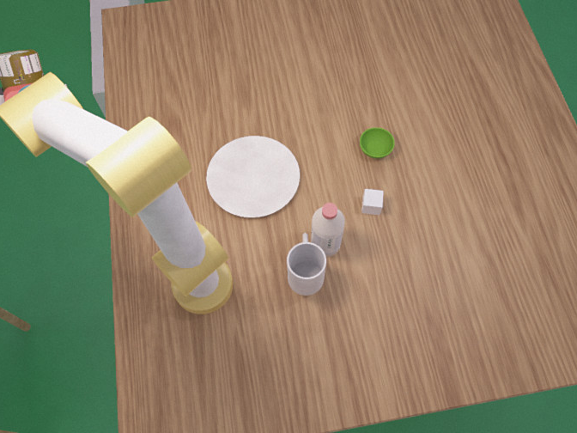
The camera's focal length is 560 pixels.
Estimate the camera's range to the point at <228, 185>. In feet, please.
I'd estimate 4.2 feet.

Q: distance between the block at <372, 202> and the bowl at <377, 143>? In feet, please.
I get 0.6 feet.

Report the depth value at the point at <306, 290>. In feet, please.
The point at <306, 290> sits about 3.7 feet away.

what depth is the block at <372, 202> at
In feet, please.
Looks like 4.0 feet.

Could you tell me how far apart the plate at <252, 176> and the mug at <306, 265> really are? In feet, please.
Roughly 0.8 feet in a straight line.

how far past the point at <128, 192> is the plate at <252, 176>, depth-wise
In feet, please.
About 1.9 feet further away.

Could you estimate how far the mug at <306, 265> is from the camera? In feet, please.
3.9 feet.

